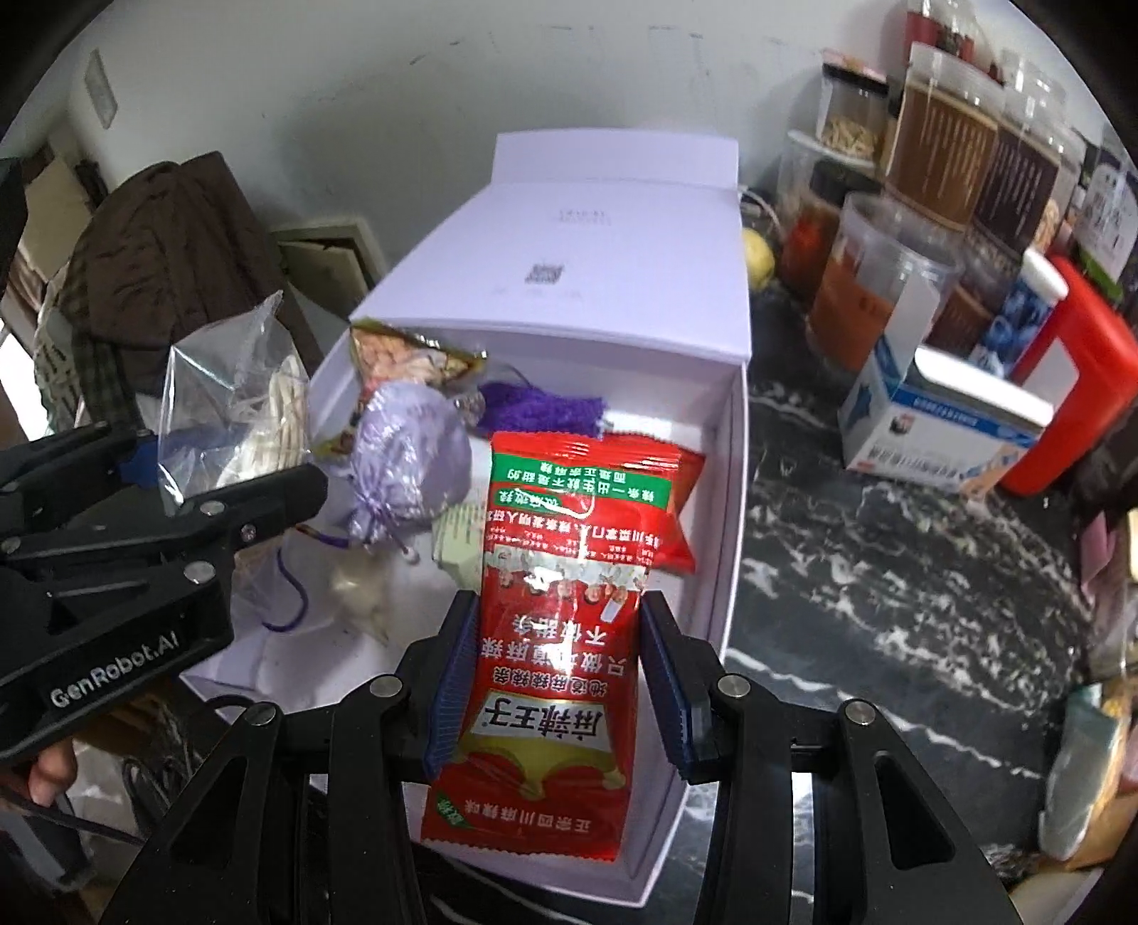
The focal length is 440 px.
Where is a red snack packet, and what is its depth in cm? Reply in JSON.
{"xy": [539, 772], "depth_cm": 9.5}
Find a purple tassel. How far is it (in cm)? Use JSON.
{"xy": [527, 409], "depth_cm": 23.0}
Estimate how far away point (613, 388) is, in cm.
22.4
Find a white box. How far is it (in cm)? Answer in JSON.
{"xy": [594, 267], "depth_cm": 22.2}
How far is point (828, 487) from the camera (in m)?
0.210
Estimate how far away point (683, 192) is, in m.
0.280
